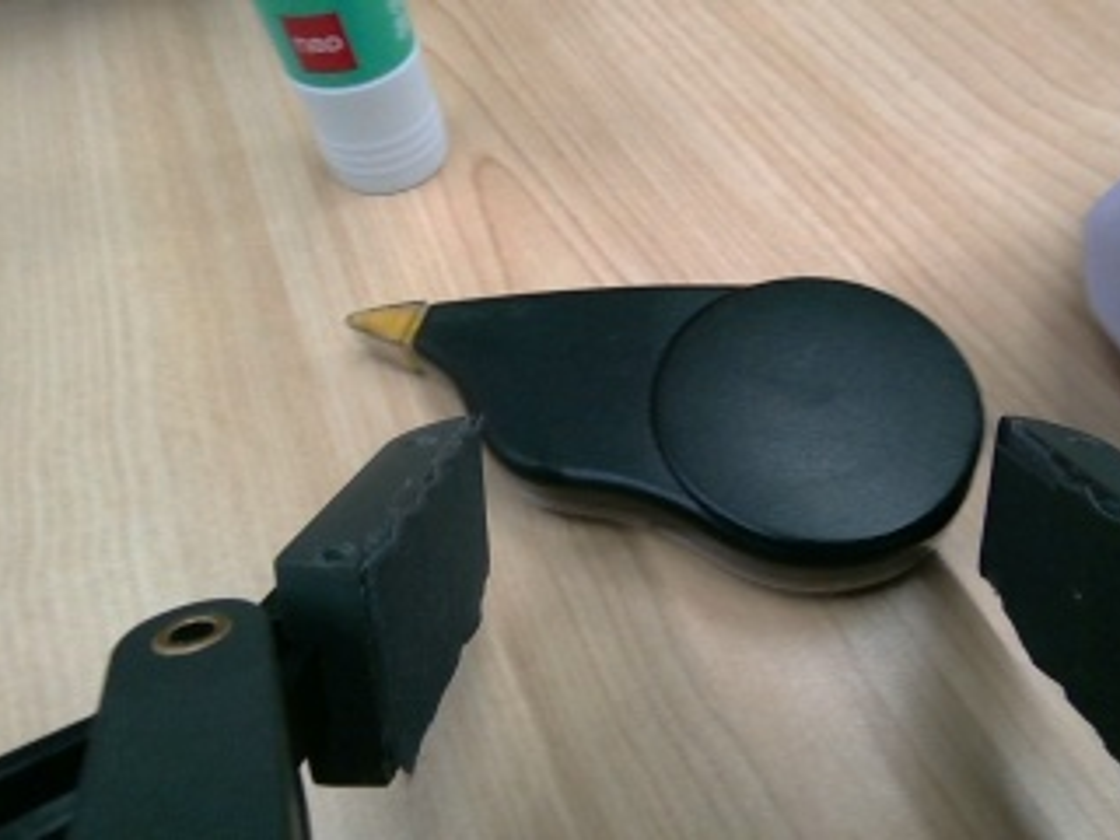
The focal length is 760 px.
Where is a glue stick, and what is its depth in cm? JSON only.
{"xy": [348, 47], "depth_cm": 13.4}
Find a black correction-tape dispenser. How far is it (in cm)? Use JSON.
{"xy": [754, 411], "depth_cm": 10.8}
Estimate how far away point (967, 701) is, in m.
0.104
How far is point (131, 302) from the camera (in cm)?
14.7
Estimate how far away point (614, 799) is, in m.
0.098
